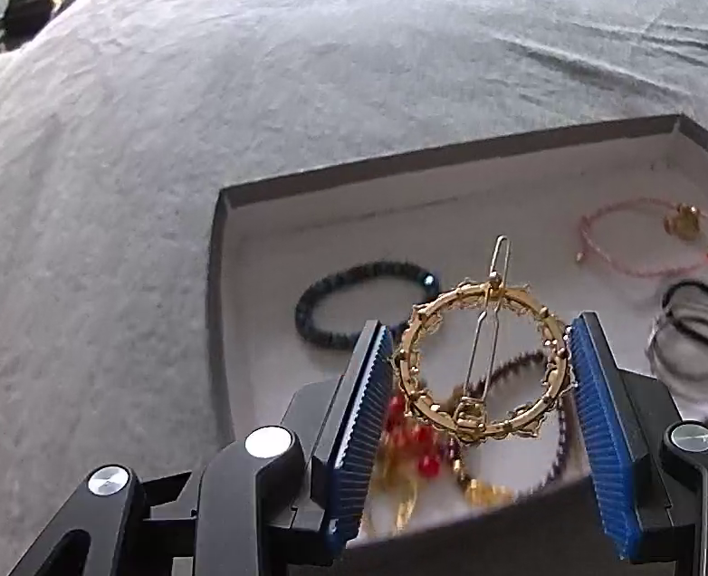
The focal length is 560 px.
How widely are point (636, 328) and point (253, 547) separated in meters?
0.227

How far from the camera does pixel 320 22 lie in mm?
525

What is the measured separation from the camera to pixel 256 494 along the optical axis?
75 mm

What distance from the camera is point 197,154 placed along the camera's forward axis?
14.62 inches

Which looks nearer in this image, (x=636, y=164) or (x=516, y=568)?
(x=516, y=568)

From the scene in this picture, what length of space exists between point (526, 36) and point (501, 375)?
1.276 feet

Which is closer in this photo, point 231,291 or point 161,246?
point 231,291

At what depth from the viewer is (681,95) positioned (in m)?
0.381

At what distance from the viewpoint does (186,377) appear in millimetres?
247

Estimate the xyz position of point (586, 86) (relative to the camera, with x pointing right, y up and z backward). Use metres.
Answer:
(0.188, 0.165, -0.408)

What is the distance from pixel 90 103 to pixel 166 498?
17.87 inches

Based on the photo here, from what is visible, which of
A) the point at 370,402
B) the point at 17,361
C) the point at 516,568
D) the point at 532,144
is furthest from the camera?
the point at 532,144

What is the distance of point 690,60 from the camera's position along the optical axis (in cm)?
42.4

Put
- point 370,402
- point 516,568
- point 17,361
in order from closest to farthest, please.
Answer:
point 370,402, point 516,568, point 17,361

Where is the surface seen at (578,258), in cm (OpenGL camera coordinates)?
(11.6, 1.4, -27.3)

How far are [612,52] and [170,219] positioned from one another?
41.2 cm

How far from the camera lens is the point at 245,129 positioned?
0.387 metres

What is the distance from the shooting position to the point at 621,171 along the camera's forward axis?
1.049 ft

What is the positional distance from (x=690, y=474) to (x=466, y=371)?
0.169 meters

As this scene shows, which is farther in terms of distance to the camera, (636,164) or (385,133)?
(385,133)

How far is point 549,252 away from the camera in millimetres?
281

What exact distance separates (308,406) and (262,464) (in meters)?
0.020

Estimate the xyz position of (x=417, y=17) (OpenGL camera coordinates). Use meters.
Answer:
(0.057, 0.275, -0.521)
